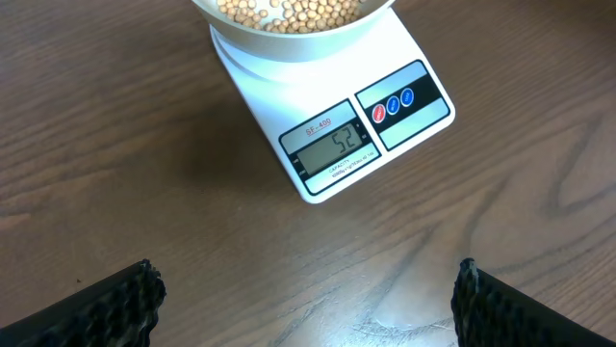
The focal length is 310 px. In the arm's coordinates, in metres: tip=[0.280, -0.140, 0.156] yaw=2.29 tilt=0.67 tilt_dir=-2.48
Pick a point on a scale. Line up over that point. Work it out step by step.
Scale: pixel (327, 145)
Going straight down, the gripper lands at: (299, 258)
Gap right in the picture ≈ 0.021 m
Gap up in the picture ≈ 0.089 m
Picture right, in the arm's axes = (cos(yaw), sin(yaw)) = (cos(2.29), sin(2.29)) = (-0.659, 0.752)
Picture up, in the arm's axes = (-sin(yaw), cos(yaw)) = (-0.752, -0.659)
Move = gap right × picture right + gap up × picture up = 0.021 × (-0.659, 0.752) + 0.089 × (-0.752, -0.659) = (-0.081, -0.043) m
Target = tip + move = (0.280, -0.140) + (-0.081, -0.043) = (0.199, -0.183) m
Distance to move = √((-0.081)² + (-0.043)²) = 0.092 m
Lined up before the move (within 0.02 m)? 0.092 ≥ 0.02, so no
